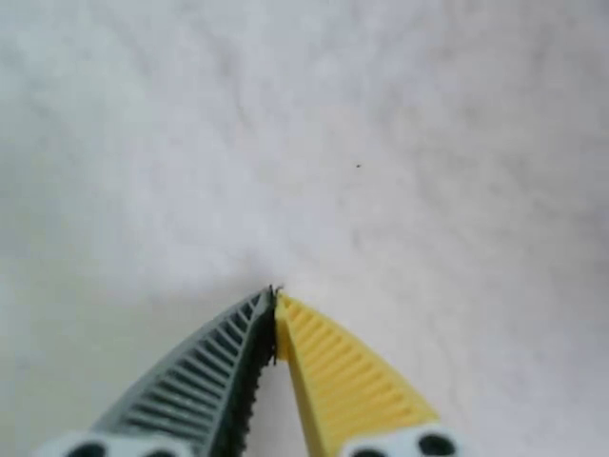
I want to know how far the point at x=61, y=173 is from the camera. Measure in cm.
14.3
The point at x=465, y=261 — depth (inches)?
5.0
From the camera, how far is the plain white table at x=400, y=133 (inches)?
5.2
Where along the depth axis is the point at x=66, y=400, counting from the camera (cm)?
13.5
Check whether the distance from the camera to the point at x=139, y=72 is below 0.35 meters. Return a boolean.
True
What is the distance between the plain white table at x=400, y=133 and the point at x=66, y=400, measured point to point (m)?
0.133
